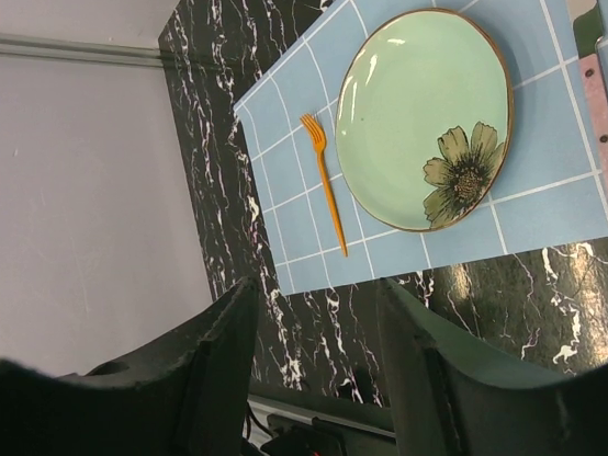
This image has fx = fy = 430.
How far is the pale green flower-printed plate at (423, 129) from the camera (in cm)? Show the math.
True span ≈ 19.2 cm
Opposite edges: (408, 229), (440, 9)
Span in the image = √((440 − 408)² + (229 − 9)²) = 222 px
Distance from the camera = focal length × true span ÷ span in the image = 430 × 19.2 ÷ 222 = 37.2 cm
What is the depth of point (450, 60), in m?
0.364
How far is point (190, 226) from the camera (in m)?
0.883
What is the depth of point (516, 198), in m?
0.349
